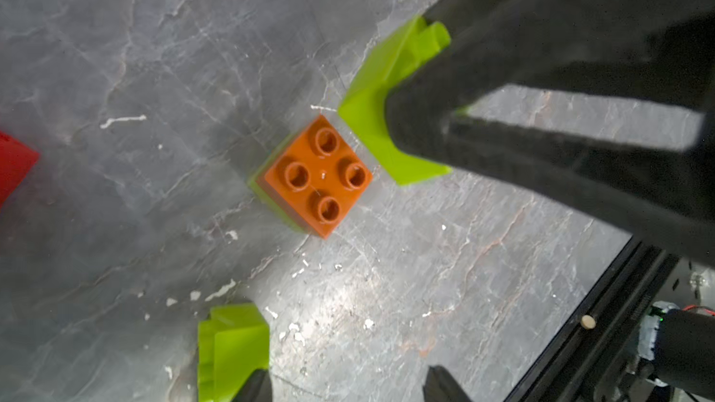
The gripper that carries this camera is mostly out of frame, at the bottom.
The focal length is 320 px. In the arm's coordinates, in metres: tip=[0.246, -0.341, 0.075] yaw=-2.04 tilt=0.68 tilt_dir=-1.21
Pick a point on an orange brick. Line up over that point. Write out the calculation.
Orange brick: pixel (319, 174)
Going straight down, the gripper lands at: (281, 325)
Offset right in the picture ≈ 0.001 m
Offset up in the picture ≈ 0.062 m
Picture right, in the arm's axes = (cos(yaw), sin(yaw)) = (cos(-2.04), sin(-2.04)) = (-0.452, -0.892)
Picture up, in the arm's axes = (-sin(yaw), cos(yaw)) = (0.892, -0.452)
Move = offset right · picture right + offset up · picture up = 0.001 · (-0.452, -0.892) + 0.062 · (0.892, -0.452) = (0.055, -0.029) m
Target = tip + move = (0.246, -0.341) + (0.055, -0.029) = (0.301, -0.370) m
Length of the move = √(0.055² + (-0.029)²) = 0.062 m
Already lined up (within 0.02 m)? 0.062 ≥ 0.02, so no
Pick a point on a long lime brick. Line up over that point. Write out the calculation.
Long lime brick: pixel (233, 347)
Going straight down, the gripper lands at: (281, 325)
Offset right in the picture ≈ -0.026 m
Offset up in the picture ≈ 0.006 m, ignoring height (the point only appears below the landing spot because of the viewpoint)
Picture right, in the arm's axes = (cos(yaw), sin(yaw)) = (cos(-2.04), sin(-2.04)) = (-0.452, -0.892)
Picture up, in the arm's axes = (-sin(yaw), cos(yaw)) = (0.892, -0.452)
Move = offset right · picture right + offset up · picture up = -0.026 · (-0.452, -0.892) + 0.006 · (0.892, -0.452) = (0.017, 0.020) m
Target = tip + move = (0.246, -0.341) + (0.017, 0.020) = (0.263, -0.321) m
Length of the move = √(0.017² + 0.020²) = 0.026 m
Already lined up (within 0.02 m)? 0.026 ≥ 0.02, so no
